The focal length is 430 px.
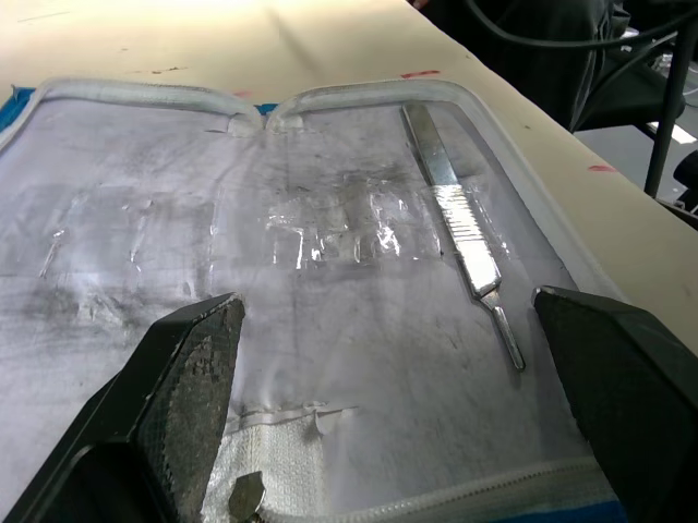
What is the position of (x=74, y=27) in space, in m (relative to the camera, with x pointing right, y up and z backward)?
(-0.165, 0.139, -0.253)

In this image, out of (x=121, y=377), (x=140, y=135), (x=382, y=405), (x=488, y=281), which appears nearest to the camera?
(x=121, y=377)

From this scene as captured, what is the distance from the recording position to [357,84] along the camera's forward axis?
0.18m

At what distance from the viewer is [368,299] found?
0.10 metres

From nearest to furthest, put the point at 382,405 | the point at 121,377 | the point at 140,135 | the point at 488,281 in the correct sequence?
the point at 121,377 → the point at 382,405 → the point at 488,281 → the point at 140,135

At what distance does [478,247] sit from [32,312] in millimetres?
109

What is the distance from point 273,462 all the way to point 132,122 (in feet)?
0.44

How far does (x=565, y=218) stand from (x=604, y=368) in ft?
0.20

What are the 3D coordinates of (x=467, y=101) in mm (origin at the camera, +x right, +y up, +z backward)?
(47, 64, -172)

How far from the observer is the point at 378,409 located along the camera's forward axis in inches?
3.33

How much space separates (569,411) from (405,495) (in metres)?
0.04

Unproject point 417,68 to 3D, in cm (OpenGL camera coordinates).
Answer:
(3.3, 9.4, -20.9)

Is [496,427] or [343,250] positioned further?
[343,250]

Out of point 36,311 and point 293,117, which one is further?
point 293,117

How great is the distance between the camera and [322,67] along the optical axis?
21.0cm

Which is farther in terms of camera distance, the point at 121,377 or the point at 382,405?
the point at 382,405

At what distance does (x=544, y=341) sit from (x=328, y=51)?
19.0cm

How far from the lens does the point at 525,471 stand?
75mm

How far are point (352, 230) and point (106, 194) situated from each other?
74 mm

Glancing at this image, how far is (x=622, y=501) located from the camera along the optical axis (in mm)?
68

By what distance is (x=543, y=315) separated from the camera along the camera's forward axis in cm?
9.7

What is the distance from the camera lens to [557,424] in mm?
82

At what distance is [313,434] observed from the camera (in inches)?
3.18
